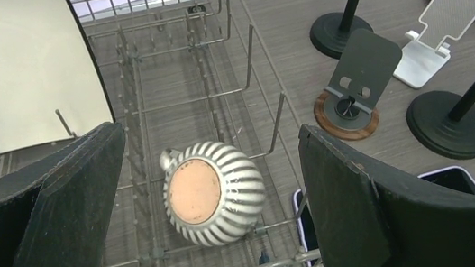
Turning the camera which way, left or right, would succeed in moving the black stand at 447,122 toward the centre of the frame?
=> right
To look directly at the phone stand at 453,9, should a person sharing the camera's viewpoint turn right or left?
=> right
